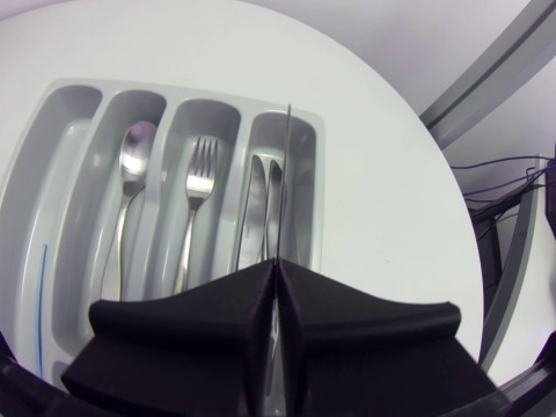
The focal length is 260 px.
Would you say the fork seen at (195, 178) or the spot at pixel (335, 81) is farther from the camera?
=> The spot at pixel (335, 81) is further away.
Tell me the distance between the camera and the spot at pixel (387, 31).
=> The depth is 418 mm.
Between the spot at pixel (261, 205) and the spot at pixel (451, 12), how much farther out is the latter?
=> By about 85 mm.
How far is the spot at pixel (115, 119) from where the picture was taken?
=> Depth: 195 mm.
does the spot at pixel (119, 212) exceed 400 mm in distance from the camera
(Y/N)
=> N
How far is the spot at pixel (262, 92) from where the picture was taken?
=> Around 292 mm.
